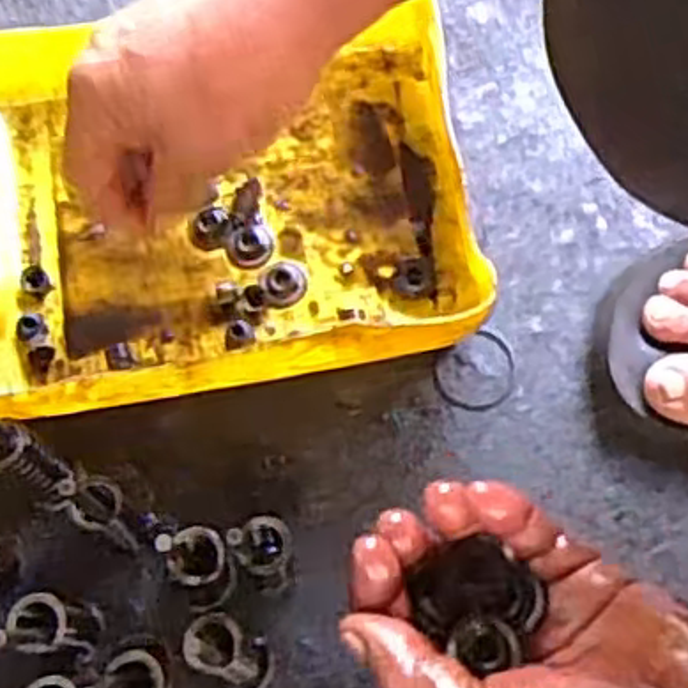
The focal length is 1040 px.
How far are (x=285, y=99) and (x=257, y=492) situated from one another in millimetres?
200

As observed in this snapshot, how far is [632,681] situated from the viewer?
11.18 inches

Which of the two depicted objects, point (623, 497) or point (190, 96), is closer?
point (190, 96)

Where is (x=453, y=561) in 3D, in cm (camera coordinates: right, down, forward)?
(3.5, 6.8, 33.3)

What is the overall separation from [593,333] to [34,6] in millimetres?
348

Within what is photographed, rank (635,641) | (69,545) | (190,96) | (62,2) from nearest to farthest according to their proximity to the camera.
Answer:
(635,641) < (190,96) < (69,545) < (62,2)

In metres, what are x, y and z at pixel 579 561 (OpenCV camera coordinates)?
(0.072, 0.067, 0.324)

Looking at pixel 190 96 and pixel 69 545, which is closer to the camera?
pixel 190 96

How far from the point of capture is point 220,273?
509 mm

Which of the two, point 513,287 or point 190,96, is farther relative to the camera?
point 513,287

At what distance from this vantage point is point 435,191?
0.521 metres

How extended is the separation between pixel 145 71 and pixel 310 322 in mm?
185

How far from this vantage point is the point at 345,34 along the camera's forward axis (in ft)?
1.114

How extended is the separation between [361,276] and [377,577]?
0.714 ft

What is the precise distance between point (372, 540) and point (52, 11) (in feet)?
1.265

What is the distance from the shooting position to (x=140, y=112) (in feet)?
1.167

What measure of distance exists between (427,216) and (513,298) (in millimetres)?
60

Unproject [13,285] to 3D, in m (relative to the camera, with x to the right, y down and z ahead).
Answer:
(-0.158, -0.028, 0.497)

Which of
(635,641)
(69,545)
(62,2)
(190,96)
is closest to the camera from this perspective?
(635,641)

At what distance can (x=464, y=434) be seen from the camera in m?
0.490

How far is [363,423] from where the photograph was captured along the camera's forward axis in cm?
49.6

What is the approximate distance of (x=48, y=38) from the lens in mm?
492

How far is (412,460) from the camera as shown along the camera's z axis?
0.488 m
